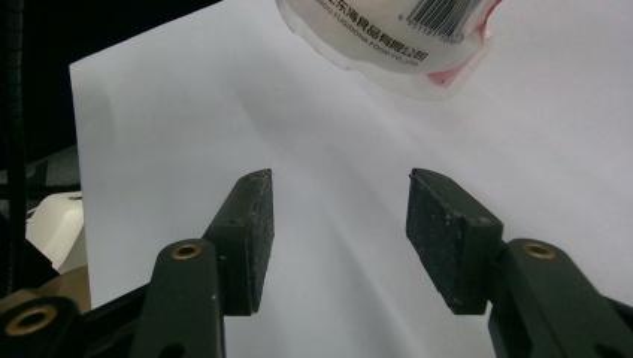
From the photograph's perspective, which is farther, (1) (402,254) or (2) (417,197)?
(1) (402,254)

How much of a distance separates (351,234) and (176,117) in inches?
6.96

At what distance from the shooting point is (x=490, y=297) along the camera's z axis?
0.072 meters

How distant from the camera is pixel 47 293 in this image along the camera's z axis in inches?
10.36

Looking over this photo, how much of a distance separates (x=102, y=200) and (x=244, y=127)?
11.1 centimetres

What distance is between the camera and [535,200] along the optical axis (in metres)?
0.168

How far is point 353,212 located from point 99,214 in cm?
17.1

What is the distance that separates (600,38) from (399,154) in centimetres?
17.4

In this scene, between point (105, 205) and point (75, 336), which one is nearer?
point (75, 336)

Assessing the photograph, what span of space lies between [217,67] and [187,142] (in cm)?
8.8

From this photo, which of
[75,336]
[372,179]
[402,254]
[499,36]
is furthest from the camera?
[499,36]

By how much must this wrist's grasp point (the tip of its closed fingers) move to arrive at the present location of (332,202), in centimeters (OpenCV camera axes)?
(0.1, 0.7, 7.7)

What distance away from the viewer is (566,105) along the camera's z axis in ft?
0.654

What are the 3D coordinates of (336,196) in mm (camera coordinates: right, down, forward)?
(12, 10, 191)

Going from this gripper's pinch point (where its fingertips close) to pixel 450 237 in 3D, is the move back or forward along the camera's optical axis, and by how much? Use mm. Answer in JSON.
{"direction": "back", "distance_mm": 35}

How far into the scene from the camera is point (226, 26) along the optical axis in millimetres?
334

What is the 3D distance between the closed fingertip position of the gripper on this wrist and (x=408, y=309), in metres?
0.073

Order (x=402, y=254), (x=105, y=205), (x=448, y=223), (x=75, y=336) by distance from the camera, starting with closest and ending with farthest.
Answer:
(x=75, y=336), (x=448, y=223), (x=402, y=254), (x=105, y=205)

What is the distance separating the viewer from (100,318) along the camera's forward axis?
0.199ft

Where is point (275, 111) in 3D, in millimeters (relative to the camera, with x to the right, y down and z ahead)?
(-30, -51, 243)

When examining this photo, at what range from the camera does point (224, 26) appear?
0.335 m

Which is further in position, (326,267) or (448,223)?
(326,267)

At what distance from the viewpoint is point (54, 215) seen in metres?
1.016

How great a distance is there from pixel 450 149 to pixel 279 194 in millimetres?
107

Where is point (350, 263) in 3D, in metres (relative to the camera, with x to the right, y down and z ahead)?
(0.017, 0.043, 0.166)

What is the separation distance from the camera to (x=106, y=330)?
0.061 m

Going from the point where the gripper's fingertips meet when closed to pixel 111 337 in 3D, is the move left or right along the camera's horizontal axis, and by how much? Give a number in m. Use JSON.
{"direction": "left", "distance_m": 0.047}
